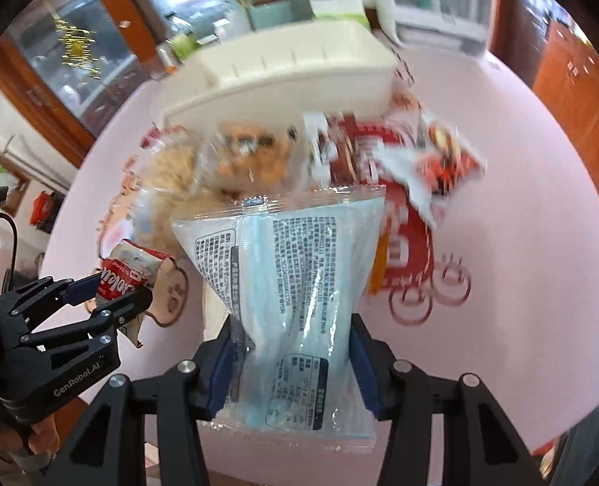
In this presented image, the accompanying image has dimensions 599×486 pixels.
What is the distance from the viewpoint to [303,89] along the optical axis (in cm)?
23.1

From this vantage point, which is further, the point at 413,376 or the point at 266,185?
the point at 266,185

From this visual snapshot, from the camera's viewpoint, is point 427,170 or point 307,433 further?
point 427,170

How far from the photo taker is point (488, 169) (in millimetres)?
224

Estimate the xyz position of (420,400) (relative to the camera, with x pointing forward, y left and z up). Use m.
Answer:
(0.055, -0.037, -0.046)

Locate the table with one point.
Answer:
[512, 228]

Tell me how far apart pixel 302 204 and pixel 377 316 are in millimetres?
120

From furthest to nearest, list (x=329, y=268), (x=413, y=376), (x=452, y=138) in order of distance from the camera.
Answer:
(x=452, y=138), (x=329, y=268), (x=413, y=376)

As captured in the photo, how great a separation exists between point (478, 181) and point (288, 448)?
1.090 feet

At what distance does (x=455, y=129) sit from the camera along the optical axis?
0.255m

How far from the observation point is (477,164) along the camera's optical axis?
187mm

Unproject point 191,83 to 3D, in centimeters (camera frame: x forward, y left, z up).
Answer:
(33.4, 18.8, 28.7)

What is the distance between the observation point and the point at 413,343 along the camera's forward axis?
171mm

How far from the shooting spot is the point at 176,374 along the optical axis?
0.065m

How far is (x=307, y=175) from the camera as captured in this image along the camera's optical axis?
239 mm

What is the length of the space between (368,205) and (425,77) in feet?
1.288

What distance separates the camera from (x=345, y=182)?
230mm

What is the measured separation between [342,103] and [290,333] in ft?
0.840

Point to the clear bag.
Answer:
(289, 296)
